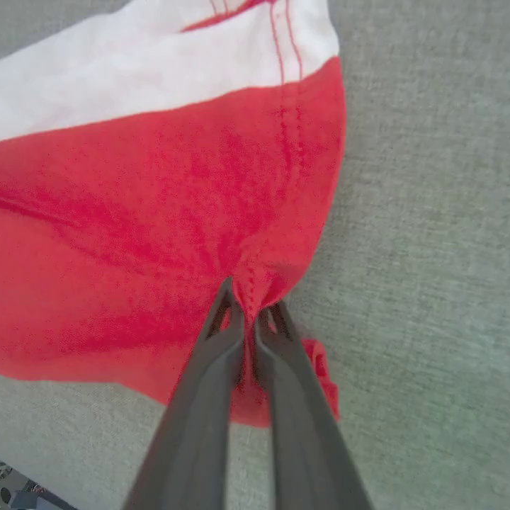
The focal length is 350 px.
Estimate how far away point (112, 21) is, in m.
0.12
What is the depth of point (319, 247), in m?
0.10
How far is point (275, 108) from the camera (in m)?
0.10
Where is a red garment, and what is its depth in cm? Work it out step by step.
Pixel: (100, 241)
Opposite edges: (63, 30), (63, 380)
Size in pixels = 380 - 30 = 350 px
Physical size: about 13.9 cm
Depth = focal length * physical size / size in pixels = 350 * 13.9 / 350 = 13.9 cm
